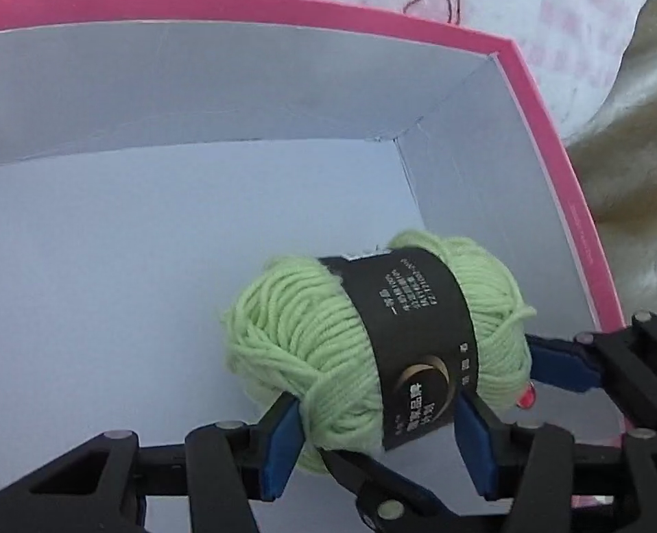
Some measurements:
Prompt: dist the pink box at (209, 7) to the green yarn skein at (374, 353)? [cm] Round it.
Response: 13 centimeters

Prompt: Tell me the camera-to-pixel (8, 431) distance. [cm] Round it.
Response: 18 centimeters

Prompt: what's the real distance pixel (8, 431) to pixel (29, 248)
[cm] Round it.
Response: 8 centimeters

